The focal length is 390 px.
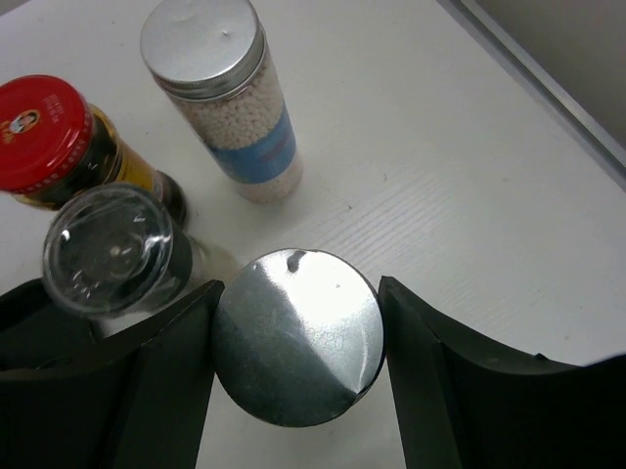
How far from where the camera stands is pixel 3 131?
19.0cm

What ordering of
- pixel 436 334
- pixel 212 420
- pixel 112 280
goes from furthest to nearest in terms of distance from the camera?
1. pixel 212 420
2. pixel 112 280
3. pixel 436 334

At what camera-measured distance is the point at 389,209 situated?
29.9 centimetres

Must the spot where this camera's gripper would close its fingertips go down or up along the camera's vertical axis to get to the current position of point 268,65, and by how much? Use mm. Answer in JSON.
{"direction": "up", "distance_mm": 106}

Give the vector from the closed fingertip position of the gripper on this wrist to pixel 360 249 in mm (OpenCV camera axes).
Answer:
(40, -10, 143)

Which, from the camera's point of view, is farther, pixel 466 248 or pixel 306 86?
pixel 306 86

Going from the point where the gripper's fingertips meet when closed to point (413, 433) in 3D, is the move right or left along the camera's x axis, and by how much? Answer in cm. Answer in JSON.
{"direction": "right", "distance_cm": 3.1}

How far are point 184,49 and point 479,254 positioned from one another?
0.233 metres

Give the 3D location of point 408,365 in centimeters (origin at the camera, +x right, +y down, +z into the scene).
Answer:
(2.6, 3.5, 10.5)

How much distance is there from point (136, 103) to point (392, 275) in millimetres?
279

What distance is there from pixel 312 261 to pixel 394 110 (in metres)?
0.235

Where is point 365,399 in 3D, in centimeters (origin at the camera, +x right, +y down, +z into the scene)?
(3.5, 11.1, 26.3)

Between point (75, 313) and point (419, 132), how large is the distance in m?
0.270

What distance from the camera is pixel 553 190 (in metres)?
0.291

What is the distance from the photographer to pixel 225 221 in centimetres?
31.1

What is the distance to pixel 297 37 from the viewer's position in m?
0.357

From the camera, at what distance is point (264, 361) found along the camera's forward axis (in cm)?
11.9

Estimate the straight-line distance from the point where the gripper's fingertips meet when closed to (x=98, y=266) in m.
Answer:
0.092

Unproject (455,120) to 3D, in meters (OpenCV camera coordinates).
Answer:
(0.116, -0.097, 0.316)

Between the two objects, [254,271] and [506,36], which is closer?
[254,271]

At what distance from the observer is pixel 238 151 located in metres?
0.229

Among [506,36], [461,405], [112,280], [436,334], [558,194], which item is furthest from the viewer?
[506,36]

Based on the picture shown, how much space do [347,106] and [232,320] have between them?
0.835 ft

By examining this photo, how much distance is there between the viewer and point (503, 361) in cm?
6.9

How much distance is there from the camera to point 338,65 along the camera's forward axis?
1.126 ft

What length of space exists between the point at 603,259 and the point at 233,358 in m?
0.278

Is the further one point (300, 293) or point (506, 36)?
point (506, 36)
